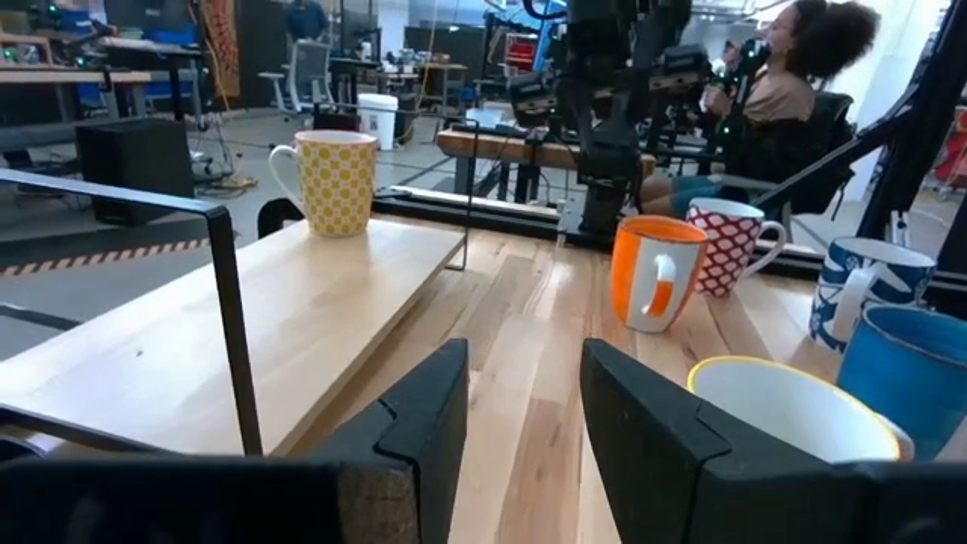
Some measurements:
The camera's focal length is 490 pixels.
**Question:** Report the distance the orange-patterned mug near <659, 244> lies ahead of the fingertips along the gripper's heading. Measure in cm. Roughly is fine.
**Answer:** 34 centimetres forward.

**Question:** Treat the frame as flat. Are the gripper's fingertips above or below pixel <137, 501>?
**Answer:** The gripper's fingertips appear above pixel <137, 501> in the frame.

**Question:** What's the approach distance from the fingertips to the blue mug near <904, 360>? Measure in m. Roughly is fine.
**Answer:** That'd be 0.17 metres.

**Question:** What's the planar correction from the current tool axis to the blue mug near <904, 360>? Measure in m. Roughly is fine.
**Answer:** To center the blue mug near <904, 360> on the tool axis, the gripper moves 0.25 metres to the right and 0.10 metres down.

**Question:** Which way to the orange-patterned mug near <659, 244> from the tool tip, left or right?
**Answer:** Right for the orange-patterned mug near <659, 244>.

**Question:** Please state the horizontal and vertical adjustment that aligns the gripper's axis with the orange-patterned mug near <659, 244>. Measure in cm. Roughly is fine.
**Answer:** It's 15 centimetres to the right and 7 centimetres down in the gripper's frame.

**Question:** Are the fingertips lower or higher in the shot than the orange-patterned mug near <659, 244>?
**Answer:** The fingertips are lower in the shot.

